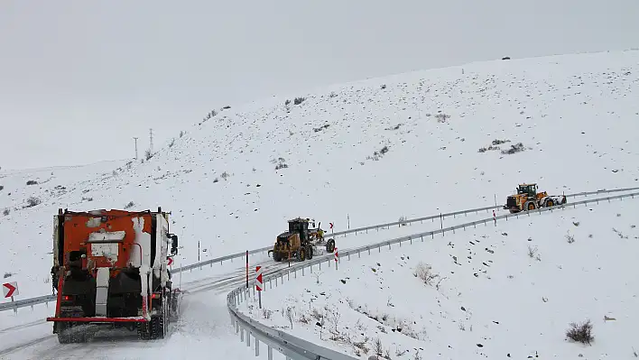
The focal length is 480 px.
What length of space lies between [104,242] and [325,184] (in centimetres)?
3740

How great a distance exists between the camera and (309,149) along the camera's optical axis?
196ft

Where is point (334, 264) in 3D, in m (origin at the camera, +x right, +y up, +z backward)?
(0.76, -4.35, -24.48)

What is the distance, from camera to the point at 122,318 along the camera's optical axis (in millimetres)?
11227

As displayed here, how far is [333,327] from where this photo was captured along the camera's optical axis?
53.4 ft

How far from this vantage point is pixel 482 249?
28312mm

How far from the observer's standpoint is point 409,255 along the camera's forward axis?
87.0 feet

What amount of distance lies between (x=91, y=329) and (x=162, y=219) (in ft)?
11.9

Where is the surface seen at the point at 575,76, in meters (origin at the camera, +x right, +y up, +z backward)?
(40.14, 16.28, -74.94)

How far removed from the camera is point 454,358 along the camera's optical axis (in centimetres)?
1622

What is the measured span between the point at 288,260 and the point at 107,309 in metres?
16.5

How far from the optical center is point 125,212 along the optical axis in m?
12.1

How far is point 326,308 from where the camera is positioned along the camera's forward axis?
1812 cm

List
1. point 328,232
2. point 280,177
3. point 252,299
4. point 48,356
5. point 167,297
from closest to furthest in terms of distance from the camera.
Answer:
point 48,356 → point 167,297 → point 252,299 → point 328,232 → point 280,177

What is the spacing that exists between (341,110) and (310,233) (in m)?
48.2

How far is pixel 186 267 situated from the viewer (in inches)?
1020

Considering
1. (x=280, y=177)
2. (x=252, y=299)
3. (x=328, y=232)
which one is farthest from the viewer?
(x=280, y=177)

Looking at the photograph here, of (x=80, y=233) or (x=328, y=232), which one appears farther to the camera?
(x=328, y=232)

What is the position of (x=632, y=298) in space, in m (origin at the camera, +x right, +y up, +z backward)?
(13.61, -5.15, -20.80)

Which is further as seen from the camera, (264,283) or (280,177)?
(280,177)

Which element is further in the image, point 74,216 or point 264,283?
point 264,283

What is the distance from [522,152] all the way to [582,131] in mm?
9254

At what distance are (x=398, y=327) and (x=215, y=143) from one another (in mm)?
55546
